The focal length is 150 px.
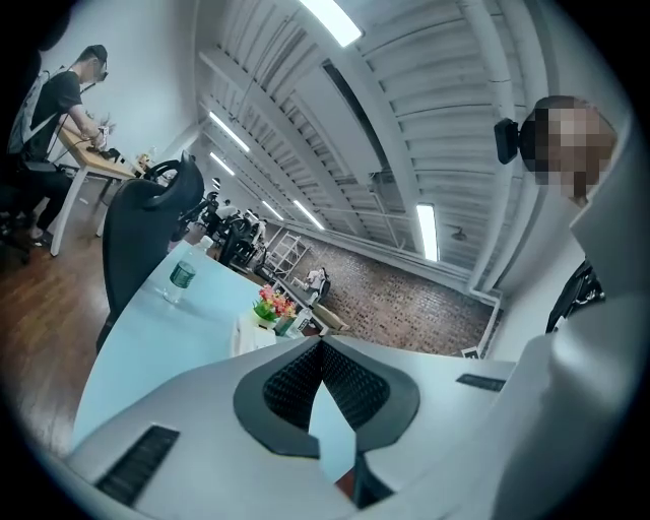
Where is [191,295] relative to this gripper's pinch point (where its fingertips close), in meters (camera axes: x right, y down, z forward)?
(-0.495, 0.081, 0.343)

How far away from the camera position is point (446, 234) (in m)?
2.364

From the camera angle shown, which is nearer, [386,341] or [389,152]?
[389,152]

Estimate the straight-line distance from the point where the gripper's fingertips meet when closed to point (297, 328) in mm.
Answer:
730

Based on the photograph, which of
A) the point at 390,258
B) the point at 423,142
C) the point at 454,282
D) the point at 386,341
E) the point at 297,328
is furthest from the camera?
the point at 390,258

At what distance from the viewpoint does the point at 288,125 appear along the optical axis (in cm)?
218.4

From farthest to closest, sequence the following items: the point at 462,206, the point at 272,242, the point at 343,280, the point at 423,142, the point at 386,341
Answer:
the point at 272,242 → the point at 343,280 → the point at 386,341 → the point at 462,206 → the point at 423,142

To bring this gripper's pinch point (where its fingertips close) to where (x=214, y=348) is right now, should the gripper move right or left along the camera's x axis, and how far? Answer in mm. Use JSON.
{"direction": "left", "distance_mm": 304}

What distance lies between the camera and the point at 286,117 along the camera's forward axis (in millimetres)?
2098

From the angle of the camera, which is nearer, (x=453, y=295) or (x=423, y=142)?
(x=423, y=142)

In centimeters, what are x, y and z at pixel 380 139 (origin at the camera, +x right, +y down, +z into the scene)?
(64.8, -137.4, 145.3)

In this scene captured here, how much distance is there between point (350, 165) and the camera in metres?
2.007

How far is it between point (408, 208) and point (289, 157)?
9.582 feet

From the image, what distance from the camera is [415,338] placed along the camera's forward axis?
2.634m

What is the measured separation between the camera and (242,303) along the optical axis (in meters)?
0.713

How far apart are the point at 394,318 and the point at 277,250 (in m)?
4.034

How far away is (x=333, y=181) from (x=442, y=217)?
2273mm

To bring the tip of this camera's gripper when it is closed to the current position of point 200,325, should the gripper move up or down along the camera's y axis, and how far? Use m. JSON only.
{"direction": "down", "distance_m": 0.148}

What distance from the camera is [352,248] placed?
14.464 ft

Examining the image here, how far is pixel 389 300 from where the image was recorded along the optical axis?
3339 millimetres

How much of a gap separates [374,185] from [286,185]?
2878mm

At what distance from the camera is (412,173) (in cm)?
179.2

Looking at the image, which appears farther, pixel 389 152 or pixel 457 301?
pixel 457 301

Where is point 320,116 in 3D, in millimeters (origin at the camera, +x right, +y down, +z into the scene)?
(-46, -1782, 1513)

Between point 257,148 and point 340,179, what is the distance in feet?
7.925

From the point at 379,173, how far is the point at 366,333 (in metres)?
3.215

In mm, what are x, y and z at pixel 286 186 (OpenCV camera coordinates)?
(-1088, -2113, 4184)
